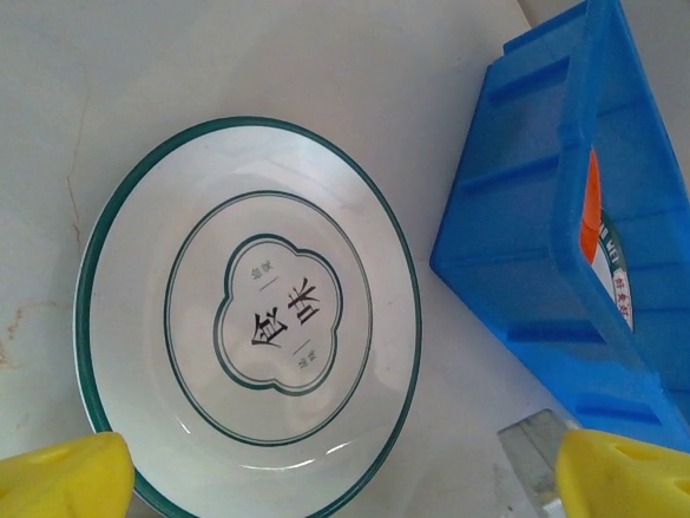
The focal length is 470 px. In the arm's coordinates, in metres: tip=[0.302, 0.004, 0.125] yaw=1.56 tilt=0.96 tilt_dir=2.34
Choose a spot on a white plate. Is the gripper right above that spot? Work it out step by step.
White plate: at (249, 319)
Spot straight below the gripper: (143, 415)
Offset right in the picture: about 0.045 m
Offset up in the picture: about 0.037 m
Picture right, in the arm's axes = (cos(yaw), sin(yaw)) = (cos(1.56), sin(1.56)) = (0.011, 1.000)
Picture up, in the arm's axes = (-sin(yaw), cos(yaw)) = (-1.000, 0.011)
Move = offset right * picture right + offset up * picture up = 0.045 * (0.011, 1.000) + 0.037 * (-1.000, 0.011) = (-0.037, 0.045) m
Target = tip + move = (0.302, 0.004) + (-0.037, 0.045) = (0.265, 0.049) m
Distance to move = sqrt((-0.037)^2 + 0.045^2) = 0.058 m
Lined up (within 0.02 m)? 0.058 >= 0.02, so no
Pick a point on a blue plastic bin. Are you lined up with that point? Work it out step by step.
Blue plastic bin: at (566, 93)
Spot straight below the gripper: (143, 415)
Offset right in the picture: about 0.211 m
Offset up in the picture: about 0.176 m
Picture right, in the arm's axes = (cos(yaw), sin(yaw)) = (cos(1.56), sin(1.56)) = (0.011, 1.000)
Picture up, in the arm's axes = (-sin(yaw), cos(yaw)) = (-1.000, 0.011)
Move = offset right * picture right + offset up * picture up = 0.211 * (0.011, 1.000) + 0.176 * (-1.000, 0.011) = (-0.174, 0.213) m
Target = tip + move = (0.302, 0.004) + (-0.174, 0.213) = (0.128, 0.217) m
Distance to move = sqrt((-0.174)^2 + 0.213^2) = 0.275 m
Lined up (within 0.02 m)? 0.275 >= 0.02, so no
